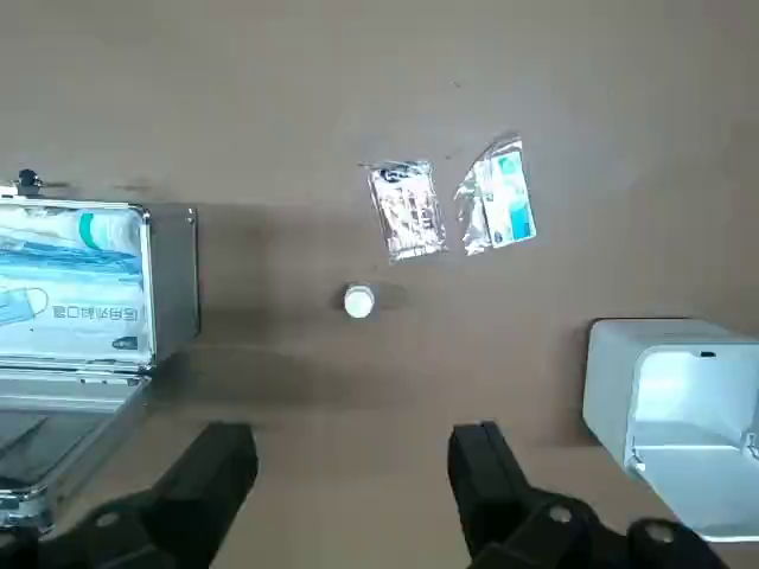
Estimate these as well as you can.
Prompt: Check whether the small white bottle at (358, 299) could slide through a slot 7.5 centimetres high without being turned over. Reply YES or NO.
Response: YES

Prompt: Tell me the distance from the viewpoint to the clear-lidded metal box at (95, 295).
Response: 43.2 centimetres

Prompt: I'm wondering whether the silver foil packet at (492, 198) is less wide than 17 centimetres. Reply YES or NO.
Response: YES

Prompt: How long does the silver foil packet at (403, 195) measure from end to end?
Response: 10.9 centimetres

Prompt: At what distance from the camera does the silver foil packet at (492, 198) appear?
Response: 52.4 centimetres

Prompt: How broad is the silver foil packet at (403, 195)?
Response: 6.8 centimetres

